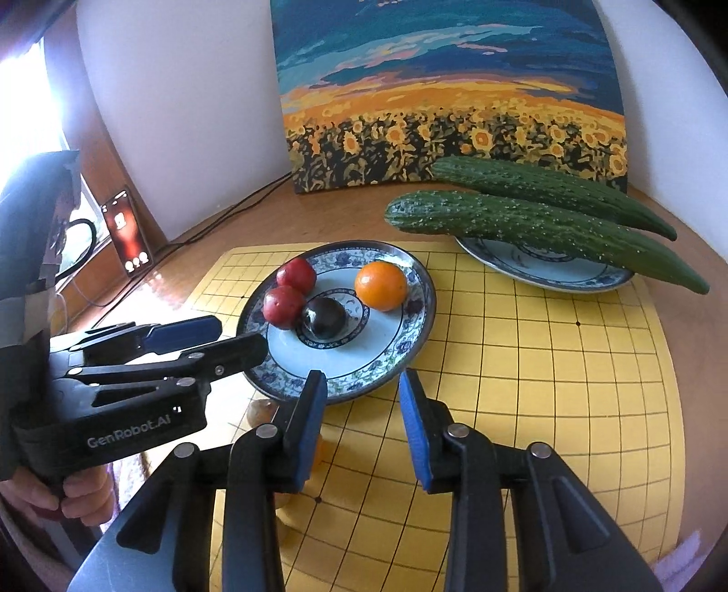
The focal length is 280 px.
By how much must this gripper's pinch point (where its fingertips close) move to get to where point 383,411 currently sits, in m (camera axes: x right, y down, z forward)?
(0.009, 0.023, 0.021)

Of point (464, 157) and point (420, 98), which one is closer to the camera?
point (464, 157)

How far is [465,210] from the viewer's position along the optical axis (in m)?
0.176

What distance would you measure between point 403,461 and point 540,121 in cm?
37.8

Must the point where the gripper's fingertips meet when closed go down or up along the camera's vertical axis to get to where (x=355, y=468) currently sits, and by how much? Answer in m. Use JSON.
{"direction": "down", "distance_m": 0.049}

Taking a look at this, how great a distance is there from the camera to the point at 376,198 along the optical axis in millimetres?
331

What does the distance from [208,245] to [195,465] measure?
15.51 inches

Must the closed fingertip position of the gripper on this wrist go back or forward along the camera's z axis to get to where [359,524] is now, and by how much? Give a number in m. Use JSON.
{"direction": "back", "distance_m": 0.020}

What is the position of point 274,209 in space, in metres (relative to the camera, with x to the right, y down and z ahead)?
(-0.139, -0.147, 0.391)

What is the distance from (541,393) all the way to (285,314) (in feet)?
0.553

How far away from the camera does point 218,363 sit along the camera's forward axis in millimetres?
117

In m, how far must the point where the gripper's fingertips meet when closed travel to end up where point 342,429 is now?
0.041

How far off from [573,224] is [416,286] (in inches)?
4.73

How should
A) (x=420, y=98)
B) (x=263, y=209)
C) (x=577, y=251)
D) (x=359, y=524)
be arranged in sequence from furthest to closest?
(x=263, y=209) > (x=420, y=98) > (x=577, y=251) > (x=359, y=524)

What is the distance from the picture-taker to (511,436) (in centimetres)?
12.2

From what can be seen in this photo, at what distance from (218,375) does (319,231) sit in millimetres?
228

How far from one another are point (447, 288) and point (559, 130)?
272 millimetres

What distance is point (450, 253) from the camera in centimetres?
22.6

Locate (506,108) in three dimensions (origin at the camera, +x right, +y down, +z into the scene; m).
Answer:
(0.170, -0.240, 0.245)

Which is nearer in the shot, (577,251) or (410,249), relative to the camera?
(577,251)

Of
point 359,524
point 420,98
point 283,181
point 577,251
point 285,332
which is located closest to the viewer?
point 359,524

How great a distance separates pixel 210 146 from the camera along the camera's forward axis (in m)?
0.379

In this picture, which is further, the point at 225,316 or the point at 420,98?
the point at 420,98

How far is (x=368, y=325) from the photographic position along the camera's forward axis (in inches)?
7.43

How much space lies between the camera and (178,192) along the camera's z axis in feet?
1.325

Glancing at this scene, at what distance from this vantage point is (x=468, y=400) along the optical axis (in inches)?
5.61

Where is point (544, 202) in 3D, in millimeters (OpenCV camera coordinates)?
(165, -96, 208)
